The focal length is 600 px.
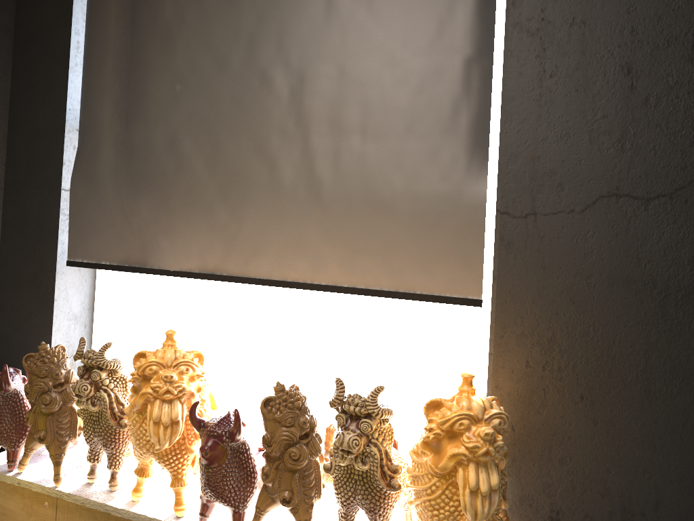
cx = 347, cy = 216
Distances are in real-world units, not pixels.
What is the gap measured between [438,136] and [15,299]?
2.49 meters

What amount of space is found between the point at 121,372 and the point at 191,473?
1.85 feet

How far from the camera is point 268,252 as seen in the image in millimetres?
2704

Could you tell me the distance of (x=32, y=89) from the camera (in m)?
3.31

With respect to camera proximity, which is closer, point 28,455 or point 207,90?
point 28,455

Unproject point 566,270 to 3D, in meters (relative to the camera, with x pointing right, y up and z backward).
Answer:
(0.74, -0.18, -2.02)

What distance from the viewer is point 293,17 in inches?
107

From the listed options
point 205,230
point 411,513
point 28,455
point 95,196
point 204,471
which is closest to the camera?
point 204,471

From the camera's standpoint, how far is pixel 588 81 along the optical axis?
79.3 inches

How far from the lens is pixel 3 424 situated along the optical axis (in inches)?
94.1

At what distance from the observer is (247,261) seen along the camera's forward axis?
108 inches

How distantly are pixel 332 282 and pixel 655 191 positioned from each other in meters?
1.29

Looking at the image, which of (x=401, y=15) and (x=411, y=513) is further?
(x=401, y=15)

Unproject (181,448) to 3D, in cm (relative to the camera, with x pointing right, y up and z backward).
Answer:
(-58, -81, -211)

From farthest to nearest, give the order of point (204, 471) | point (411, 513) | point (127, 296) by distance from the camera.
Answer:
point (127, 296) > point (411, 513) > point (204, 471)

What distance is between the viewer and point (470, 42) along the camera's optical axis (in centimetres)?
240

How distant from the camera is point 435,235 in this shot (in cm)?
241

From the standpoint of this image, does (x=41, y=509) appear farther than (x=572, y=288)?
Yes

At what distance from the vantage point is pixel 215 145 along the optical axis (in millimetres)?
2831

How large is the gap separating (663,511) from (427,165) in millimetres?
1425

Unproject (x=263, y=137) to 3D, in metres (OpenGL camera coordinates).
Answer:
(-0.38, 0.36, -2.74)

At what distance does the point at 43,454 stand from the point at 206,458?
1108mm

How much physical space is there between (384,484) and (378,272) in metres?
0.89
